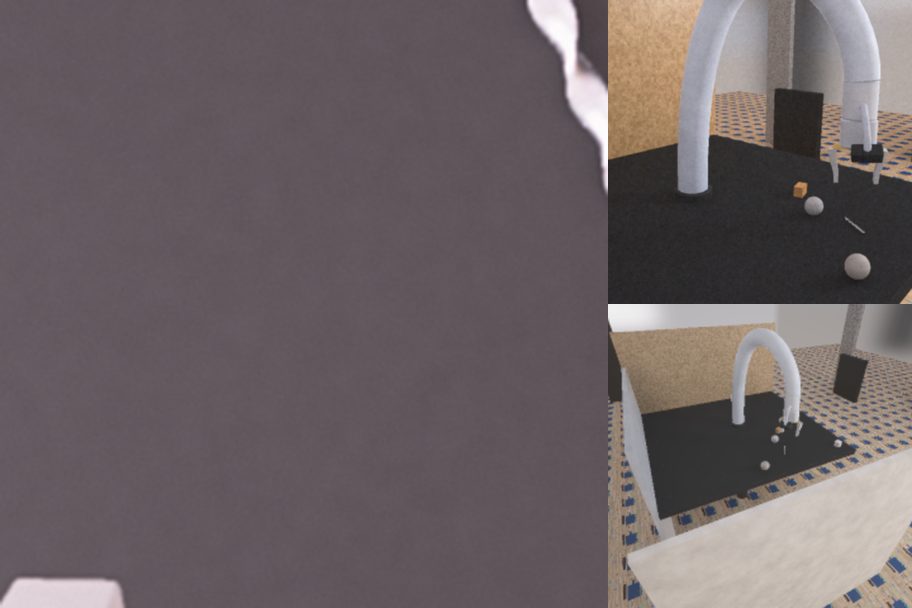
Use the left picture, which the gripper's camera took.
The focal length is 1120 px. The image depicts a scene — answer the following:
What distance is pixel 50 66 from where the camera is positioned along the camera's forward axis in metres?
0.160

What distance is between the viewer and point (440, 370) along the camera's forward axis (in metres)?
0.170

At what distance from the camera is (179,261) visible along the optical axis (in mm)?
169

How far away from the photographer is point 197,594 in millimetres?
196

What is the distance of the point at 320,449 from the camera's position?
0.180m

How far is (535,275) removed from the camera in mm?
162

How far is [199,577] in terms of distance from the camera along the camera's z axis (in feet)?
0.638

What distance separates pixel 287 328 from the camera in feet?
0.562
